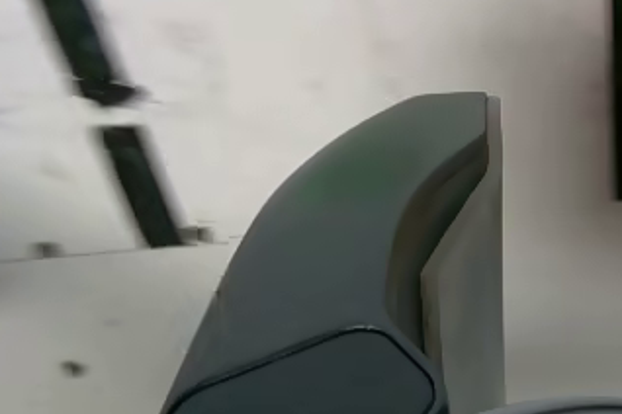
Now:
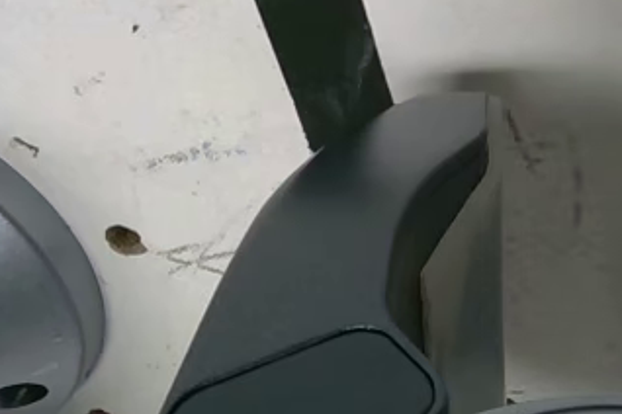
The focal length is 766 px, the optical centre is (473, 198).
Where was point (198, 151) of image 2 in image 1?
out of view
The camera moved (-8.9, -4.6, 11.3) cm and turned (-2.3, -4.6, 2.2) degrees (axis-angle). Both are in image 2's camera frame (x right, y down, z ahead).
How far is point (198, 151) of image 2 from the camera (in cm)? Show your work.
In image 1: out of view, so can't triangulate
Depth by eye ~ 15.7 cm
